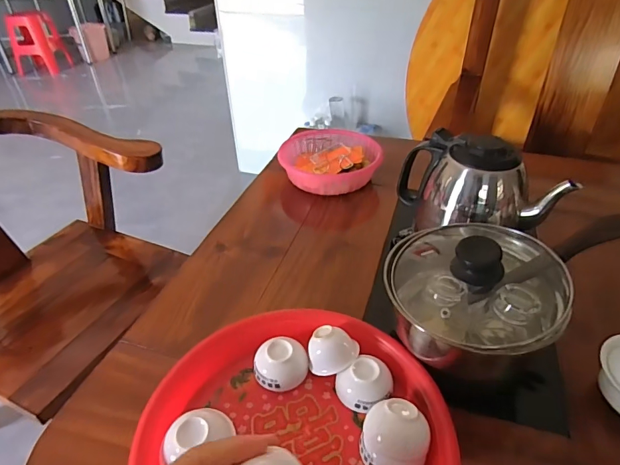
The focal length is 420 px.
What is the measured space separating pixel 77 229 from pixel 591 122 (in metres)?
1.539

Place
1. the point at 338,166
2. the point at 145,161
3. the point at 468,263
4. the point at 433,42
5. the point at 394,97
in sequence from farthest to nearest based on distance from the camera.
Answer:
the point at 394,97 > the point at 433,42 > the point at 145,161 > the point at 338,166 > the point at 468,263

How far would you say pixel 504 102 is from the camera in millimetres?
1475

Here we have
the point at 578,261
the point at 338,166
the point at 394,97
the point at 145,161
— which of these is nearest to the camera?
the point at 578,261

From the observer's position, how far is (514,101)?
1465 mm

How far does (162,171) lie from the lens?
7.134 ft

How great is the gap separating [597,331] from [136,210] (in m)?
2.095

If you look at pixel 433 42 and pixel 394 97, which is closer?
pixel 433 42

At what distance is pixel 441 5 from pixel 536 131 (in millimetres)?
531

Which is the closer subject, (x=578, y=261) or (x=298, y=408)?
(x=298, y=408)

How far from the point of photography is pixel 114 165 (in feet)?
3.264

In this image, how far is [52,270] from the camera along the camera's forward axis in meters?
1.079

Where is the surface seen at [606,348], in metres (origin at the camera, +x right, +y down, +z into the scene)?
(0.269, 0.105, 0.379)

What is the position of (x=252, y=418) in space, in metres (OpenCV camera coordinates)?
(-0.052, 0.169, 0.380)

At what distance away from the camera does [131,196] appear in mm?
2113

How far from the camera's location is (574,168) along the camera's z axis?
118.6 centimetres

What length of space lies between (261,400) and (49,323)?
77.1cm

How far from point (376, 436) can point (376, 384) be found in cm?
4.7

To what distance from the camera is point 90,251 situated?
1128mm

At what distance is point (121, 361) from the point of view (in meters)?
0.429

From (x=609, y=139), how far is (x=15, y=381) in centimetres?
185.2

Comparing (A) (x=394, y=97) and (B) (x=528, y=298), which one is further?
(A) (x=394, y=97)

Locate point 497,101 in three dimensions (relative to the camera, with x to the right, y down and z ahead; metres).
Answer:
(0.665, -0.465, 1.480)
